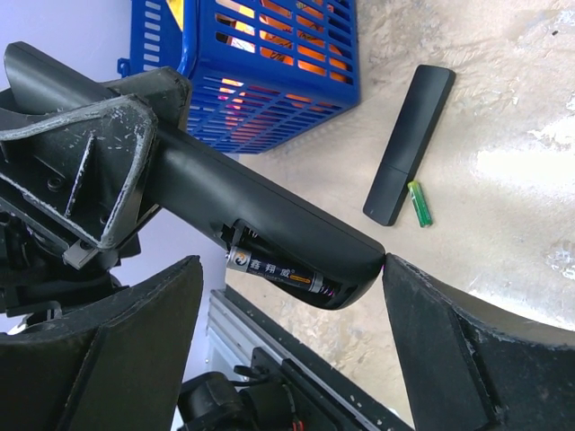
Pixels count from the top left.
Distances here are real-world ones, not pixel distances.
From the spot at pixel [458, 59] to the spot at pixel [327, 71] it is 12.1 centimeters.
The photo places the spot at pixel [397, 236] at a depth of 34.6 centimeters.
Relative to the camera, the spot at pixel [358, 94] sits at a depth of 38.8 centimeters.
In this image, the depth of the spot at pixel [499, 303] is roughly 26.6 centimeters.
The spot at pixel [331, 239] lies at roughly 14.0 centimeters from the camera.
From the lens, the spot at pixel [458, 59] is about 30.0 centimeters away.
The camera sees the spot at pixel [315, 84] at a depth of 34.4 centimeters.
